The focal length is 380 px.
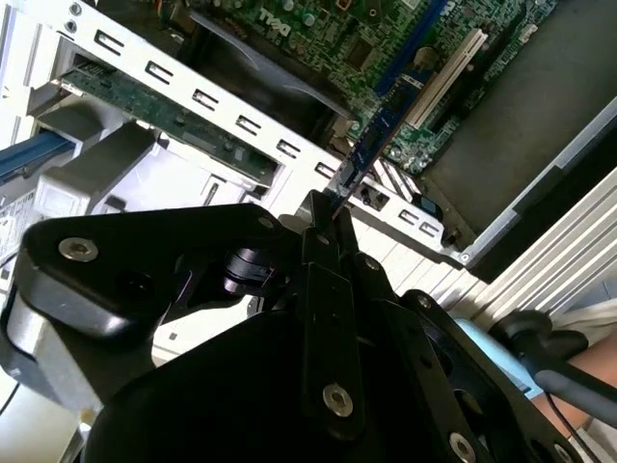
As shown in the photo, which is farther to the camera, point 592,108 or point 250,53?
point 592,108

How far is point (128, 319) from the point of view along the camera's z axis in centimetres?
6.5

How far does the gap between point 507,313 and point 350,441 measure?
19.50 inches

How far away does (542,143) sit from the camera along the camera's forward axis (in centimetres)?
25.0

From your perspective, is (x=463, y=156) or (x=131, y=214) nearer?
(x=131, y=214)

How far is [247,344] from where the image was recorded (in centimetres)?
7.6

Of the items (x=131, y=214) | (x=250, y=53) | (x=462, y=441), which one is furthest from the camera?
(x=250, y=53)

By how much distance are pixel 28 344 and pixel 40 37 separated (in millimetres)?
216

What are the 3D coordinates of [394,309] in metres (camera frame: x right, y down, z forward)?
(0.022, 0.020, 0.096)

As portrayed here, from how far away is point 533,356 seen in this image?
465mm

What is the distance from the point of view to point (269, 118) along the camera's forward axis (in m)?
0.179

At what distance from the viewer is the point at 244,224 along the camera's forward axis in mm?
105

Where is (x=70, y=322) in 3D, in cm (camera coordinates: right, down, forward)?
(-4.2, 1.6, 6.6)

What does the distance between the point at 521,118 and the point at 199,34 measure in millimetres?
232

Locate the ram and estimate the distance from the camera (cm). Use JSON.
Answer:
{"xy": [358, 155], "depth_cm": 15.2}

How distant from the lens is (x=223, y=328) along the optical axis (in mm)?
478

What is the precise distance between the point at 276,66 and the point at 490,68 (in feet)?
0.732

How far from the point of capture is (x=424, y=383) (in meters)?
0.073

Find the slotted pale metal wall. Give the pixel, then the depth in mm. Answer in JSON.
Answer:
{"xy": [222, 100], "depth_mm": 174}

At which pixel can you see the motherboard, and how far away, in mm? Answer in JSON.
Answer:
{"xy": [338, 48], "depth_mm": 307}
